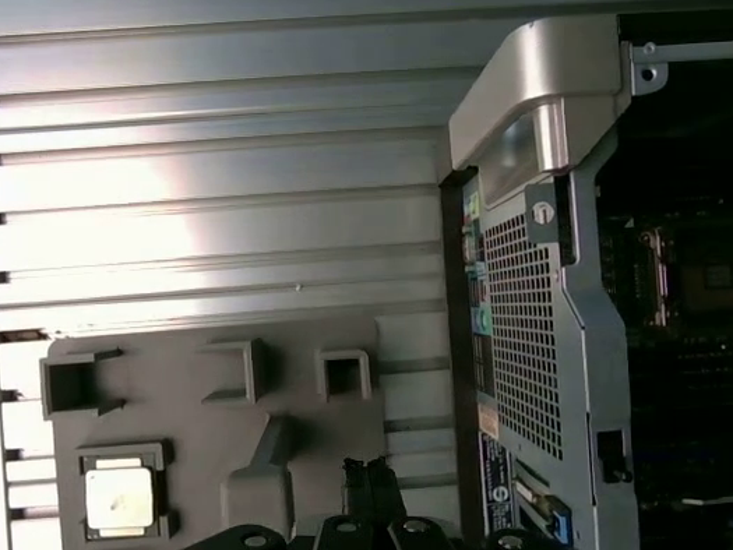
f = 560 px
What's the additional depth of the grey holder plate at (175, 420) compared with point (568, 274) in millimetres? Roughly 128 millimetres.
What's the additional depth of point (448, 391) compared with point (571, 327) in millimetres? Roughly 156 millimetres.
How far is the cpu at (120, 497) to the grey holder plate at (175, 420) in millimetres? Roughly 57 millimetres.
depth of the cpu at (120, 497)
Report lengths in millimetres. Roughly 335 millimetres.
